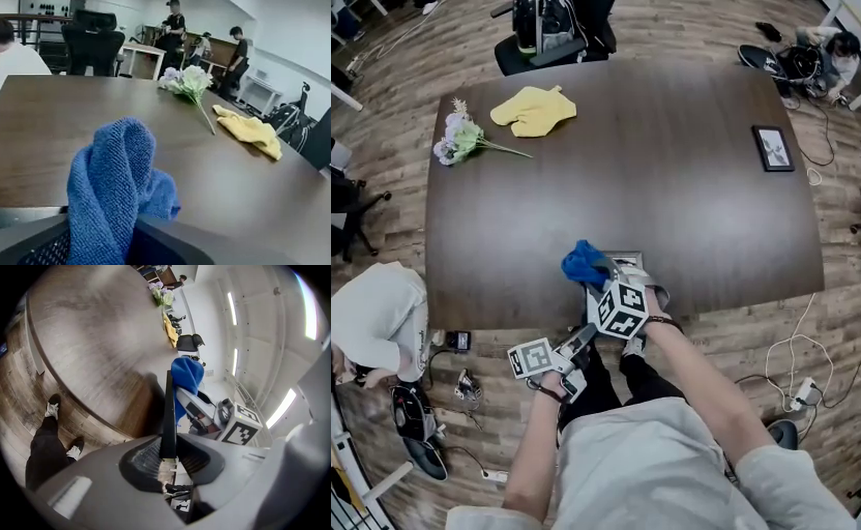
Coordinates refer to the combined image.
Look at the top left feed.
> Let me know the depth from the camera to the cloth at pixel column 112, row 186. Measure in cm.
8.0 cm
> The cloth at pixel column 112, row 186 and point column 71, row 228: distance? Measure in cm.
2.9 cm
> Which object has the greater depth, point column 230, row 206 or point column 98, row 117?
Point column 98, row 117
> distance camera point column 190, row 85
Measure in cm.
53.5 cm
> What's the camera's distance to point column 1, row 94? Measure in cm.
24.4 cm
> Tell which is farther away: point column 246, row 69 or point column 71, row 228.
Point column 246, row 69
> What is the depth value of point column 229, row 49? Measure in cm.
442.6 cm
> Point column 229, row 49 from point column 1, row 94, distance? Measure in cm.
513.8 cm
